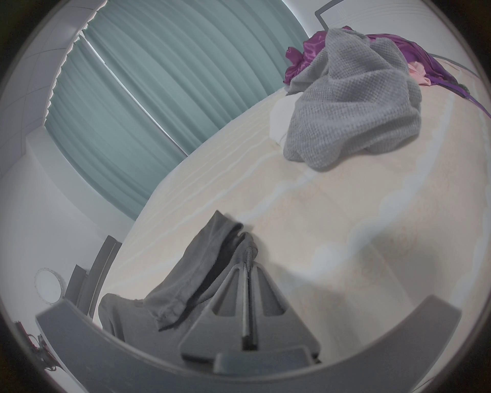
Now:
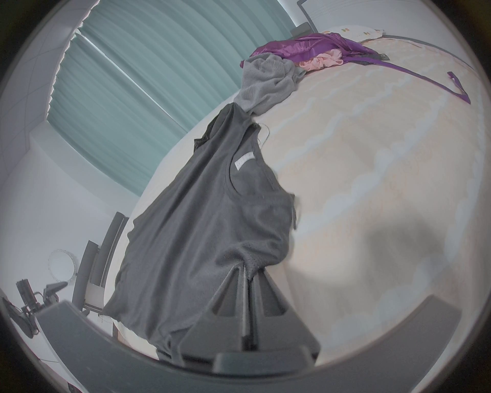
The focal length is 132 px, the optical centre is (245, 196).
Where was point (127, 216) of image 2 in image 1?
[120, 241]
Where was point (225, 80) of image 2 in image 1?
[235, 97]
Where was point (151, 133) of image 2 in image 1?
[148, 153]
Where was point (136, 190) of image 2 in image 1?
[131, 213]
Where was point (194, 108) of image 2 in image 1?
[198, 128]
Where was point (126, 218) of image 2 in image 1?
[119, 243]
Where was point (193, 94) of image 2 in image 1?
[197, 112]
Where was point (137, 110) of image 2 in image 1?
[134, 126]
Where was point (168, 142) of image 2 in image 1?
[166, 165]
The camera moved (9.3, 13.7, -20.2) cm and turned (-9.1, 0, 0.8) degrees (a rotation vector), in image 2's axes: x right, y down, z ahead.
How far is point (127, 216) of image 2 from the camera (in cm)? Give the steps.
In image 1: (120, 241)
Lens distortion: too large to triangulate
Depth by eye: about 179.8 cm
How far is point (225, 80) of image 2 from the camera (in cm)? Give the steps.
In image 1: (235, 97)
Lens distortion: too large to triangulate
Depth by eye: about 107.7 cm
